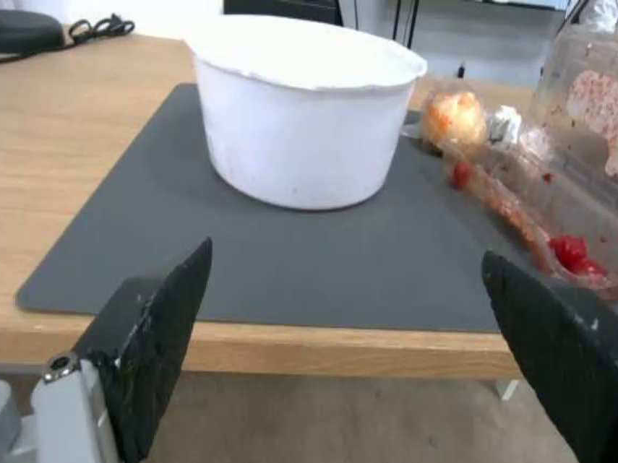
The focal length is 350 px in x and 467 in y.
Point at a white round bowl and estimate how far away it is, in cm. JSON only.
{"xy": [305, 98], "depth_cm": 26.9}
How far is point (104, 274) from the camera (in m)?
0.246
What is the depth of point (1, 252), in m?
0.252
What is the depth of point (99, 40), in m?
0.656
